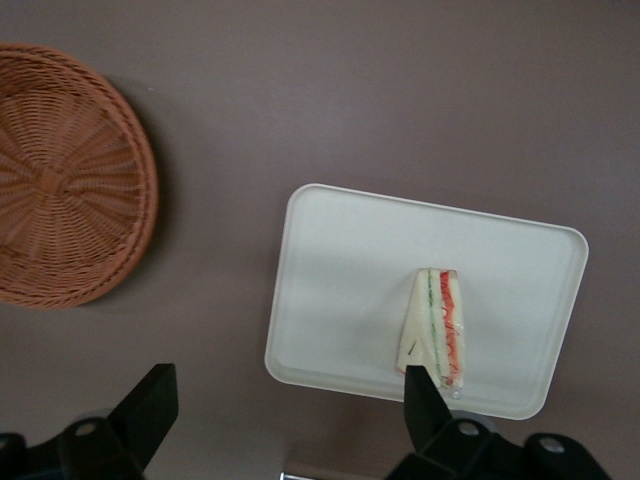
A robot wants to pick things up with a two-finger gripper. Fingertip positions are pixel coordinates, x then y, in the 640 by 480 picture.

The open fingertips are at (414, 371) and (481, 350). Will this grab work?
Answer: Yes

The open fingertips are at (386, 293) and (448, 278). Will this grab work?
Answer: No

